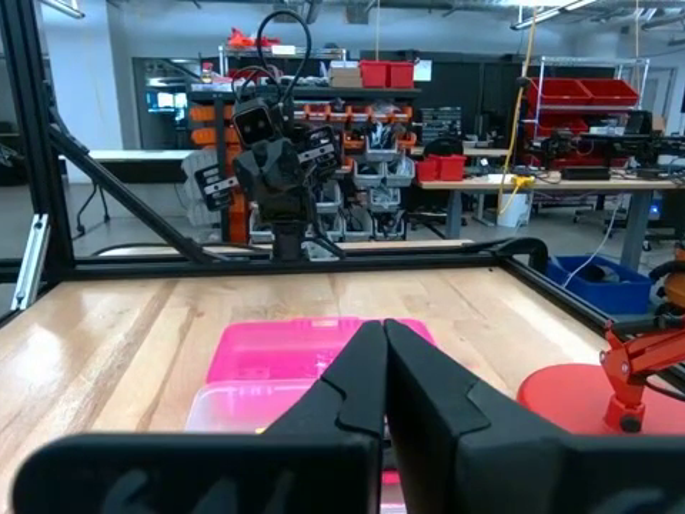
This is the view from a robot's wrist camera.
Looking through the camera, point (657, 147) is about 3.5m away.
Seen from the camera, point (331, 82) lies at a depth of 2.3m.
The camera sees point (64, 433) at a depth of 0.4m.
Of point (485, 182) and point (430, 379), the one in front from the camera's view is point (430, 379).
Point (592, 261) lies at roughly 2.8m from the camera.
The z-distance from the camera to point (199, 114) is 2.7m.
